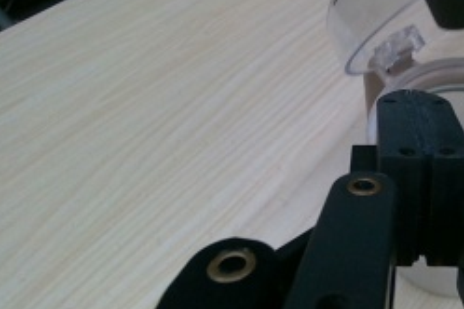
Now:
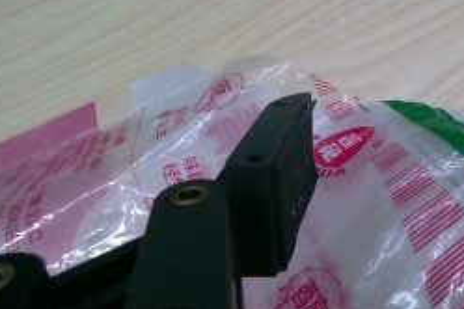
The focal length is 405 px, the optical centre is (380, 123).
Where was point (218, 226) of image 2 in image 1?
on the gripper
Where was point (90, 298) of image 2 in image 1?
on the gripper
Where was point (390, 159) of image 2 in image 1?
out of view
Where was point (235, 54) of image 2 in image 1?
out of view
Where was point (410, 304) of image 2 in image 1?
out of view
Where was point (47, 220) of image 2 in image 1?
out of view
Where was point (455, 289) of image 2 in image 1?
out of view
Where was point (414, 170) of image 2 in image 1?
out of view
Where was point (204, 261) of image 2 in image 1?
on the gripper
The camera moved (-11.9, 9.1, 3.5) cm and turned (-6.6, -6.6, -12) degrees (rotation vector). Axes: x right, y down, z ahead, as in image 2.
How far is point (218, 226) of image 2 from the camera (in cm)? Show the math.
Match in image 1: it moves with the camera, so can't triangulate
Estimated depth ≈ 6.3 cm
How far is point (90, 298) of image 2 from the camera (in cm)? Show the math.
Match in image 1: it moves with the camera, so can't triangulate
Estimated depth ≈ 6.2 cm
